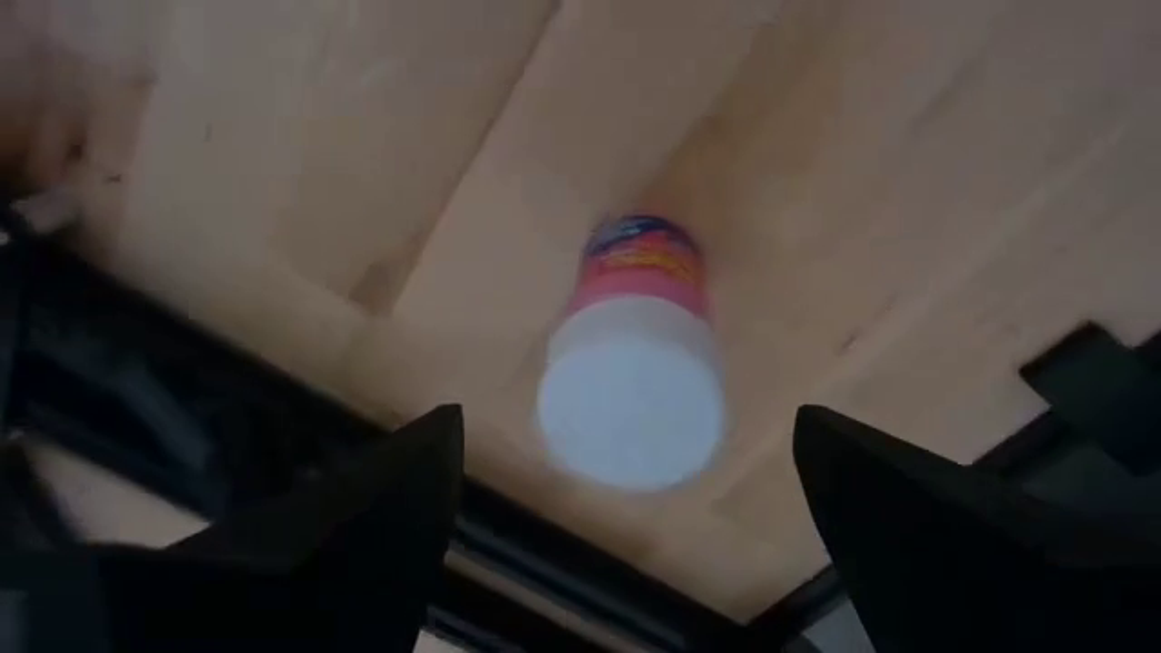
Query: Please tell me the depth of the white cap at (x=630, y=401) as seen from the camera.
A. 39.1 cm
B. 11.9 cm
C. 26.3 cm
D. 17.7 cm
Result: B
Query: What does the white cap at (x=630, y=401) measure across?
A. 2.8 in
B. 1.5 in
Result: B
